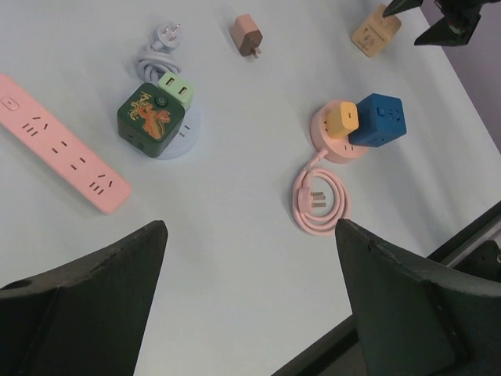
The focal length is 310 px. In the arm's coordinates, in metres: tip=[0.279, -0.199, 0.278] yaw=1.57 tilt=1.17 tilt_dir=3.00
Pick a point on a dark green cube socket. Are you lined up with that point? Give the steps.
Dark green cube socket: pixel (150, 117)
Spot straight below the gripper: (187, 256)
Gap right in the picture ≈ -0.057 m
Gap up in the picture ≈ 0.141 m
Picture right, in the arm's axes = (cos(yaw), sin(yaw)) = (cos(1.57), sin(1.57)) = (0.001, 1.000)
Picture up, in the arm's axes = (-sin(yaw), cos(yaw)) = (-1.000, 0.001)
Move = gap right * picture right + gap up * picture up = -0.057 * (0.001, 1.000) + 0.141 * (-1.000, 0.001) = (-0.141, -0.057) m
Goal = tip + move = (0.279, -0.199) + (-0.141, -0.057) = (0.138, -0.256) m
Length of the move = sqrt((-0.141)^2 + (-0.057)^2) = 0.152 m
Lined up (within 0.02 m)? 0.152 >= 0.02, so no
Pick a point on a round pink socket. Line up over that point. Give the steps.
Round pink socket: pixel (341, 152)
Spot straight below the gripper: (187, 256)
Gap right in the picture ≈ 0.228 m
Gap up in the picture ≈ 0.160 m
Picture right, in the arm's axes = (cos(yaw), sin(yaw)) = (cos(1.57), sin(1.57)) = (0.001, 1.000)
Picture up, in the arm's axes = (-sin(yaw), cos(yaw)) = (-1.000, 0.001)
Move = gap right * picture right + gap up * picture up = 0.228 * (0.001, 1.000) + 0.160 * (-1.000, 0.001) = (-0.160, 0.228) m
Goal = tip + move = (0.279, -0.199) + (-0.160, 0.228) = (0.119, 0.029) m
Length of the move = sqrt((-0.160)^2 + 0.228^2) = 0.279 m
Lined up before moving (within 0.02 m)? 0.279 >= 0.02, so no
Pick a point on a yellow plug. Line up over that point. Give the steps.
Yellow plug: pixel (343, 117)
Spot straight below the gripper: (187, 256)
Gap right in the picture ≈ 0.204 m
Gap up in the picture ≈ 0.194 m
Picture right, in the arm's axes = (cos(yaw), sin(yaw)) = (cos(1.57), sin(1.57)) = (0.001, 1.000)
Picture up, in the arm's axes = (-sin(yaw), cos(yaw)) = (-1.000, 0.001)
Move = gap right * picture right + gap up * picture up = 0.204 * (0.001, 1.000) + 0.194 * (-1.000, 0.001) = (-0.194, 0.204) m
Goal = tip + move = (0.279, -0.199) + (-0.194, 0.204) = (0.085, 0.005) m
Length of the move = sqrt((-0.194)^2 + 0.204^2) = 0.282 m
Lined up before moving (within 0.02 m)? 0.282 >= 0.02, so no
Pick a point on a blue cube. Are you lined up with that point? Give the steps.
Blue cube: pixel (381, 121)
Spot straight below the gripper: (187, 256)
Gap right in the picture ≈ 0.256 m
Gap up in the picture ≈ 0.188 m
Picture right, in the arm's axes = (cos(yaw), sin(yaw)) = (cos(1.57), sin(1.57)) = (0.001, 1.000)
Picture up, in the arm's axes = (-sin(yaw), cos(yaw)) = (-1.000, 0.001)
Move = gap right * picture right + gap up * picture up = 0.256 * (0.001, 1.000) + 0.188 * (-1.000, 0.001) = (-0.188, 0.256) m
Goal = tip + move = (0.279, -0.199) + (-0.188, 0.256) = (0.091, 0.057) m
Length of the move = sqrt((-0.188)^2 + 0.256^2) = 0.318 m
Lined up (within 0.02 m)? 0.318 >= 0.02, so no
